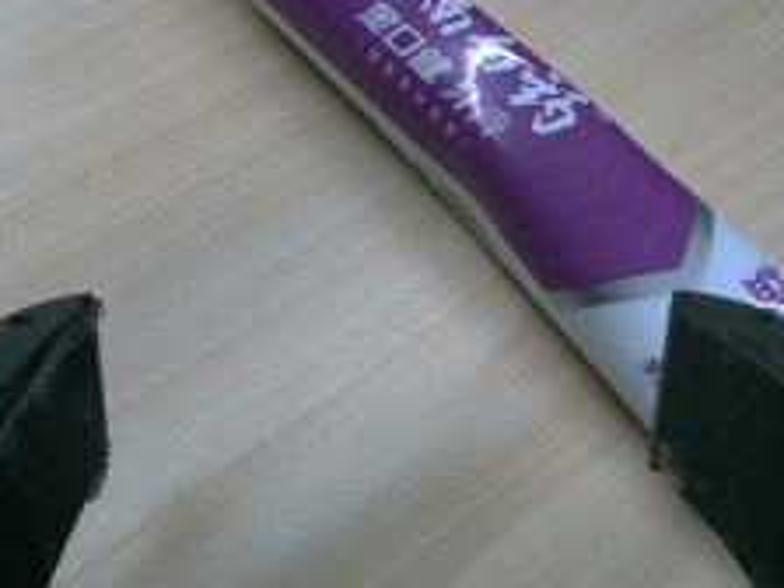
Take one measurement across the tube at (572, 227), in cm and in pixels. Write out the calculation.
Physical span ~ 3.3 cm
Opposite edges: (521, 290), (639, 147)
Span in the image = sqrt((639 - 521)**2 + (290 - 147)**2) = 185 px
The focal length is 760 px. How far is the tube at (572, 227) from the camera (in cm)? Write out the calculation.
Distance from the camera = focal length * physical span / span in the image = 760 * 3.3 / 185 = 13.6 cm
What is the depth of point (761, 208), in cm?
16.1
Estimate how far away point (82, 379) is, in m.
0.089
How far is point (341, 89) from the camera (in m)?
0.162
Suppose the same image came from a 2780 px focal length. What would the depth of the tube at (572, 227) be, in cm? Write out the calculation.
Distance from the camera = focal length * physical span / span in the image = 2780 * 3.3 / 185 = 49.6 cm
